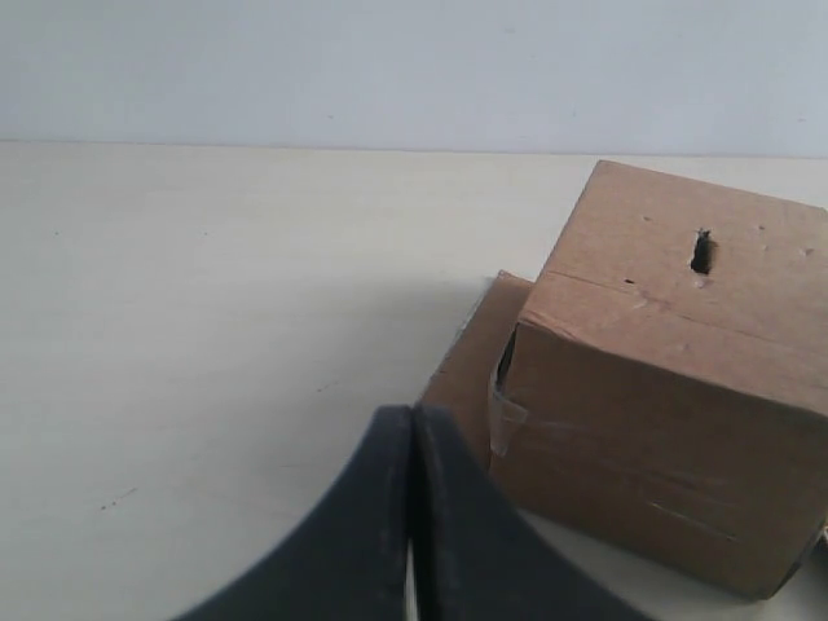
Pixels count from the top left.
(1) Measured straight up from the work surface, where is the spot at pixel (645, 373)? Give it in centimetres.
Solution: Its height is 10.5 cm.
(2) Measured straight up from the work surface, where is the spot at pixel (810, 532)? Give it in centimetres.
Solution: Its height is 5.0 cm.
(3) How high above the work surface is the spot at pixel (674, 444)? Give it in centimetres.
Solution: It's 7.4 cm up.
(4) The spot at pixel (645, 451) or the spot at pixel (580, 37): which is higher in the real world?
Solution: The spot at pixel (580, 37) is higher.
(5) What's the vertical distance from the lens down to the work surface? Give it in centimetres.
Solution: It's 27.1 cm up.
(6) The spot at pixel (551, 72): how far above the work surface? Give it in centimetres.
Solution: It's 8.5 cm up.
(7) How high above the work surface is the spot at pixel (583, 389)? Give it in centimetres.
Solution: It's 8.8 cm up.
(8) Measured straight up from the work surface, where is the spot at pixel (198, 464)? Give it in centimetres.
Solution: It's 0.0 cm up.
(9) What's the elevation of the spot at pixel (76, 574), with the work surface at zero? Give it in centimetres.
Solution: Its height is 0.0 cm.
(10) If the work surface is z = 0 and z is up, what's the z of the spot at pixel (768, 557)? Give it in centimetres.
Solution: Its height is 2.8 cm.
